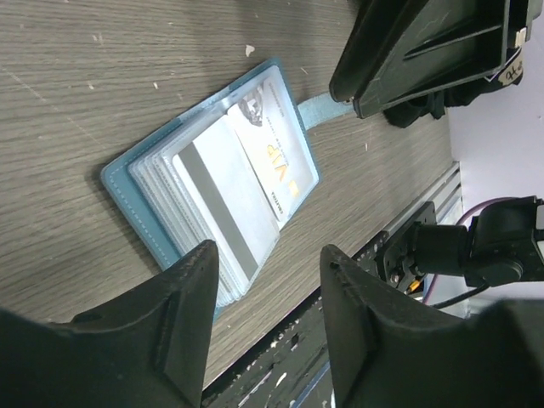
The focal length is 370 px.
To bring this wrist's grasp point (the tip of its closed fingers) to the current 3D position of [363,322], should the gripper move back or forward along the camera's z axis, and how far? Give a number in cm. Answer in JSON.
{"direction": "back", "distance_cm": 7.3}

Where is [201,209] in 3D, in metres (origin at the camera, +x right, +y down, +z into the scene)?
(-0.036, 0.003, 0.188)

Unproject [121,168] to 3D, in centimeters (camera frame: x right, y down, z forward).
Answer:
(-6.9, -1.6, 16.7)

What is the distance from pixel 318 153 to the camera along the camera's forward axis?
1.021 feet

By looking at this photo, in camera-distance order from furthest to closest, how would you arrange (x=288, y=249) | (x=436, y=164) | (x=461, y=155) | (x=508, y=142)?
(x=461, y=155) → (x=508, y=142) → (x=436, y=164) → (x=288, y=249)

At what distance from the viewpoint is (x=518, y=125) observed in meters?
0.623

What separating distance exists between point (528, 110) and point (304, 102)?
0.519 m

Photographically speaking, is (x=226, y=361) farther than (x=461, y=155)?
No

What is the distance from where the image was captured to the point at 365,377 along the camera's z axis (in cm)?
7.5

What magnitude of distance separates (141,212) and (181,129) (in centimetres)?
4.5

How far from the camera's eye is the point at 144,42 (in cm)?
18.5

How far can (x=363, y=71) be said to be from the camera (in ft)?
0.700

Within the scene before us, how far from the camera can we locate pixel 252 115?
230 millimetres

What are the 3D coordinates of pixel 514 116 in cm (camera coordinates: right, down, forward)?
(41.5, -14.9, 62.1)

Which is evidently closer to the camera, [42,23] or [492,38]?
[42,23]

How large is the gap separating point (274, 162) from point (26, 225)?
14.7cm

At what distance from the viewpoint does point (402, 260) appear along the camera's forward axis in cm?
42.0

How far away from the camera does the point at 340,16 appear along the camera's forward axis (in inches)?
13.51

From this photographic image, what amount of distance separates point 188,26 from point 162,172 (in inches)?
3.65

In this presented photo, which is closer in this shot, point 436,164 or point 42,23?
point 42,23

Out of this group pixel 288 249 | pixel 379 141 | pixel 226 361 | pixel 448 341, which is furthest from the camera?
pixel 379 141

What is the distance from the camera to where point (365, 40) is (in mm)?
208

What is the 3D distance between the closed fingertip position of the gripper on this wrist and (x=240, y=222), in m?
0.062

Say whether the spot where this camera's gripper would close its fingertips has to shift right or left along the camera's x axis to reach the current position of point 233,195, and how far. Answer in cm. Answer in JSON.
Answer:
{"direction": "left", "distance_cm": 2.0}

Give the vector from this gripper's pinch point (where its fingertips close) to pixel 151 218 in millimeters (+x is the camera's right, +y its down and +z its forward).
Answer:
(-56, -12, 28)

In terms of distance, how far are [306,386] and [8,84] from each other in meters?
0.277

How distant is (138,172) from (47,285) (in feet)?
0.196
